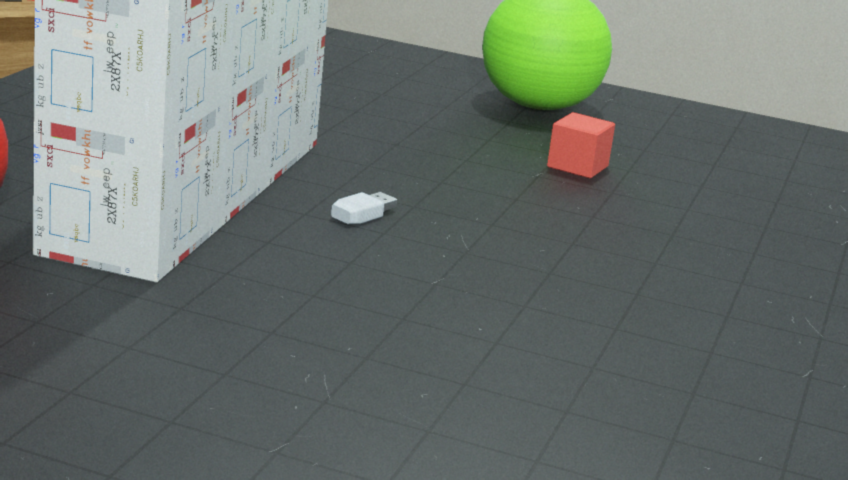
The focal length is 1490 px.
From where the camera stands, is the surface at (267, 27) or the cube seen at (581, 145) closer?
surface at (267, 27)
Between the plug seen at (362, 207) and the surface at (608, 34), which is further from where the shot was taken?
surface at (608, 34)
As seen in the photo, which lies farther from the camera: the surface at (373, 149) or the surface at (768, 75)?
surface at (768, 75)
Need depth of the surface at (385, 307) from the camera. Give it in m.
0.648
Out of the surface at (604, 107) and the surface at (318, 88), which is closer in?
surface at (318, 88)
